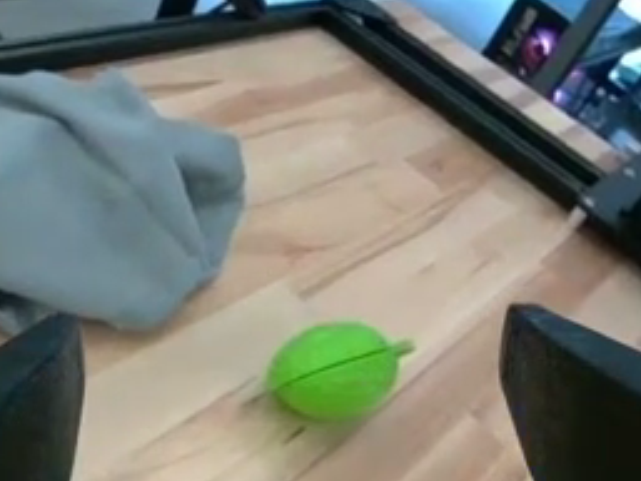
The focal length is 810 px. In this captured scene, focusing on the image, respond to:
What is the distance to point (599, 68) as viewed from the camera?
9.090 feet

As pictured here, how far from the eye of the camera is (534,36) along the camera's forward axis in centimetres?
260.5

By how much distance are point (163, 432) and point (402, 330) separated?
187 millimetres

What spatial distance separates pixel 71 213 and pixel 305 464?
170 millimetres

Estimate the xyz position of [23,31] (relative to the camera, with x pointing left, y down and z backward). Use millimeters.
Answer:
(843, -594, -2180)

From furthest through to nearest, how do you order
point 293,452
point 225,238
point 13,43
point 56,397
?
point 13,43 → point 225,238 → point 293,452 → point 56,397

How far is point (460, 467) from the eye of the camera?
0.45 m

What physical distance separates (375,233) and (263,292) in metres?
0.13

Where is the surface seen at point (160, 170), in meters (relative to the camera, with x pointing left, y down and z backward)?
(0.087, -0.038, -0.429)

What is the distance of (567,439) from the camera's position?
3.71 inches

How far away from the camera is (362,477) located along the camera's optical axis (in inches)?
16.43

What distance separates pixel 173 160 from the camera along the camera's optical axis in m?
0.44

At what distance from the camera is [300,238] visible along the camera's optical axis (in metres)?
0.54

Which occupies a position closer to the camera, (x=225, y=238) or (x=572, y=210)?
(x=225, y=238)

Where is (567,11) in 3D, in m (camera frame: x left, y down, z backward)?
(-0.748, -0.710, -2.573)

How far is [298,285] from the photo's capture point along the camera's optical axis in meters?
0.51

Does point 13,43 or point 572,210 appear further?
point 572,210

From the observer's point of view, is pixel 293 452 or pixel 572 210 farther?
pixel 572 210

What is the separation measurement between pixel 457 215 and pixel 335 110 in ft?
0.46

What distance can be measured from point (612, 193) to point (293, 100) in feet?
0.96

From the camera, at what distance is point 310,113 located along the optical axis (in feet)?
2.21

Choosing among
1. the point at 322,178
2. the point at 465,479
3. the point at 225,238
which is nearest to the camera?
the point at 465,479

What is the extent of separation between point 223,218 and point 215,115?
0.13m
